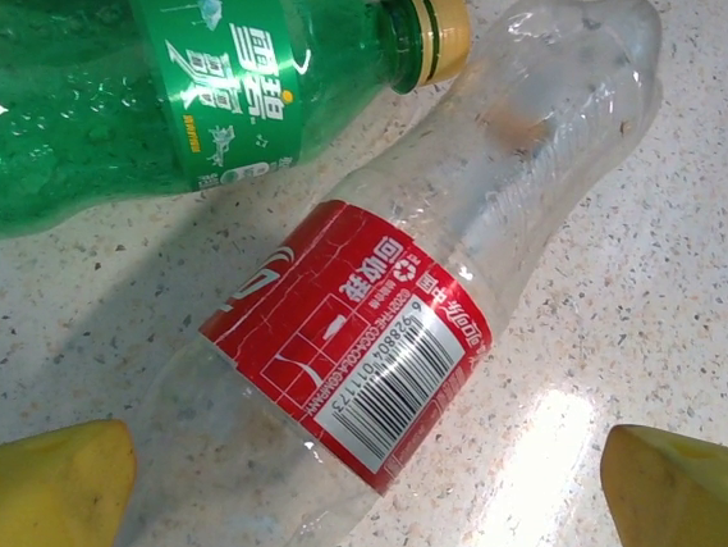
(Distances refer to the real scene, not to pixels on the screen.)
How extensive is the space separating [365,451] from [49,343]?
103 mm

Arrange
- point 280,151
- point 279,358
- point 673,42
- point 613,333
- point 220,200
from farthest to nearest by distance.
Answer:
point 673,42 > point 613,333 > point 220,200 > point 280,151 > point 279,358

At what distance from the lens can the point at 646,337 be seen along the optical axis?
192mm

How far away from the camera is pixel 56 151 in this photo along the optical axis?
0.377 feet

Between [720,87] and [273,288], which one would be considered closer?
[273,288]

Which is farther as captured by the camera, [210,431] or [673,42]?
[673,42]

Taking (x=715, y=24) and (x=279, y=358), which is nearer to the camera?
(x=279, y=358)

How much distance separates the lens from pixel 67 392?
14.3cm

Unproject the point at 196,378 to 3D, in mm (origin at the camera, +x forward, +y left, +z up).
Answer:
(106, 36, -22)

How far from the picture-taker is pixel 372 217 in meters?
0.115

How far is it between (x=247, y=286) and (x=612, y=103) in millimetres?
118

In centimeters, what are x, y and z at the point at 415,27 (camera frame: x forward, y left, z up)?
(14.7, -1.5, 7.3)

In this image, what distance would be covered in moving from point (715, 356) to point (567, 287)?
2.73 inches

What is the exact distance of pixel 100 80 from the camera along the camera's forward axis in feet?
0.364

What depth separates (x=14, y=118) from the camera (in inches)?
4.24

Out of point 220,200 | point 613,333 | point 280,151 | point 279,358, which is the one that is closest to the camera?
point 279,358

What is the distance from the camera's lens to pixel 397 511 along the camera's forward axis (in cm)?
15.7

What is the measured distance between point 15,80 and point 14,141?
13 mm

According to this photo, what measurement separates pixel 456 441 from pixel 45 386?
0.417ft

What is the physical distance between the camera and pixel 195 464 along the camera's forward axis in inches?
4.07

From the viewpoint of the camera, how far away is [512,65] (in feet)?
0.466

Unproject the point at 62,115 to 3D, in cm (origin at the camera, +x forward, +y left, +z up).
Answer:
(11.1, 6.9, 3.6)

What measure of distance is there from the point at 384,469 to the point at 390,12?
0.417ft
